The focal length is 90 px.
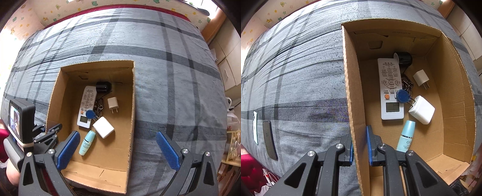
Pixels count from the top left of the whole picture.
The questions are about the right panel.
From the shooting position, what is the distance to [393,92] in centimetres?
17.3

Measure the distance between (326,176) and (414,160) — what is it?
0.067 meters

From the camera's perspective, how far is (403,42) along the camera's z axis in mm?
155

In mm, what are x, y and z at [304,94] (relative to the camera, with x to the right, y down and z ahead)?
(-146, -25, 214)

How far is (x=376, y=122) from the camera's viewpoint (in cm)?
18.5

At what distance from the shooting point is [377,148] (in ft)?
0.256

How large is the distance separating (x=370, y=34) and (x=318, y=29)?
0.287m

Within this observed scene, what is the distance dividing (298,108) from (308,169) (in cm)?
21.1

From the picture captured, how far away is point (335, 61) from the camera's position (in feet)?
0.721

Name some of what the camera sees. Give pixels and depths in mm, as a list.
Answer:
- big white charger [421,110]: 153 mm
- teal bottle [406,135]: 152 mm
- white remote [391,89]: 175 mm
- small white plug [421,78]: 168 mm
- open cardboard box [355,84]: 109 mm

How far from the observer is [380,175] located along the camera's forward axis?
164 mm

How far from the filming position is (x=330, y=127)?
19.4 centimetres

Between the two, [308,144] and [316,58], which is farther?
[316,58]

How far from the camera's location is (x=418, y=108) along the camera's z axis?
15.4cm

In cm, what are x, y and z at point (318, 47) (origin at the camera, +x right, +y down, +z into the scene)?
(-13.5, -18.1, 23.7)

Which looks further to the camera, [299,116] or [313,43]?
[313,43]

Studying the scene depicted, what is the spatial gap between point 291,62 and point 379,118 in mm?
338
